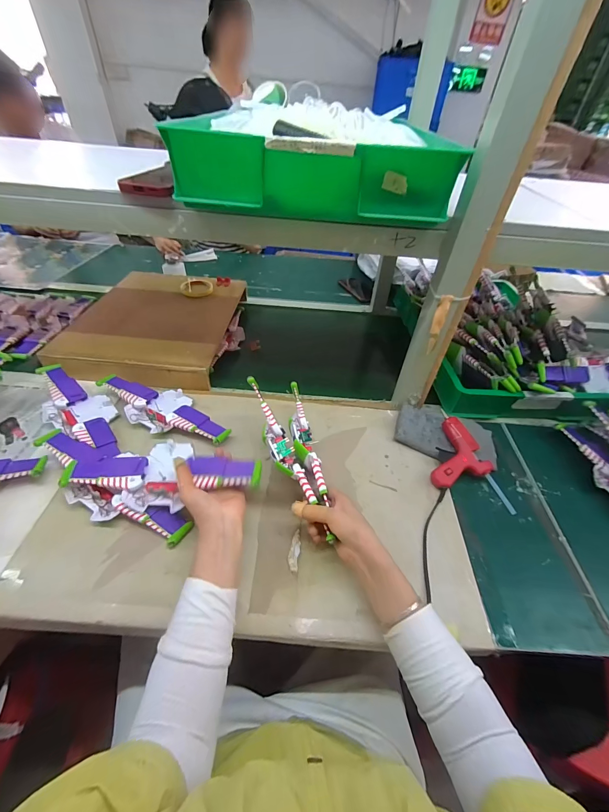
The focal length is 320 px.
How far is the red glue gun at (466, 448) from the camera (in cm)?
57.9
